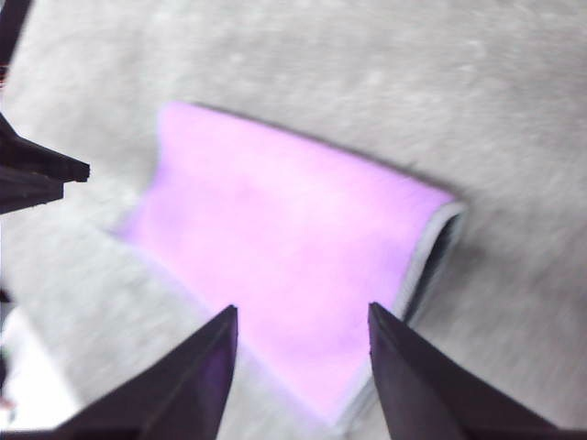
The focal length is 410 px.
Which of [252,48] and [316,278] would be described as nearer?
[316,278]

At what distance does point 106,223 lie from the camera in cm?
37.4

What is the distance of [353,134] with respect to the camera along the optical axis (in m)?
0.226

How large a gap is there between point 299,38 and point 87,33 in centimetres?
37.6

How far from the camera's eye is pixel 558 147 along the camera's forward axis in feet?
0.532

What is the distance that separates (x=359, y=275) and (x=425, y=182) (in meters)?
0.053

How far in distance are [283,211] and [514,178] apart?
115 mm

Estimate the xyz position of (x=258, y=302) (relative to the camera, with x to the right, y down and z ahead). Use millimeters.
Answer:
(-24, 46, 229)

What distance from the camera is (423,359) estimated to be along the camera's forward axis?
8.9cm

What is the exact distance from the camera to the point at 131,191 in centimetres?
35.9

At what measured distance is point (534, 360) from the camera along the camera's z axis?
0.152m

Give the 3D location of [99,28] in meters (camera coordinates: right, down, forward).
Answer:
(-0.238, -0.224, 0.492)

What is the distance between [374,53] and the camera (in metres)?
0.228

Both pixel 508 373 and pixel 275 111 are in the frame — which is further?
pixel 275 111

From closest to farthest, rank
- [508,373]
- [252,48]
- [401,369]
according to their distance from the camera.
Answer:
[401,369]
[508,373]
[252,48]

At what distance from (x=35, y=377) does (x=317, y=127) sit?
367mm

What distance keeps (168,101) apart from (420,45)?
22.6 centimetres

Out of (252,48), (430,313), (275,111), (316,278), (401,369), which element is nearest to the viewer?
(401,369)

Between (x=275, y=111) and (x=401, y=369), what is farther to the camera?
(x=275, y=111)

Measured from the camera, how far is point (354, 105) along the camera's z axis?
0.752 ft

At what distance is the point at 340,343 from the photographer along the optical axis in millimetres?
189

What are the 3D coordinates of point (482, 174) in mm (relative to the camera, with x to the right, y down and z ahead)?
(77, -19, 178)
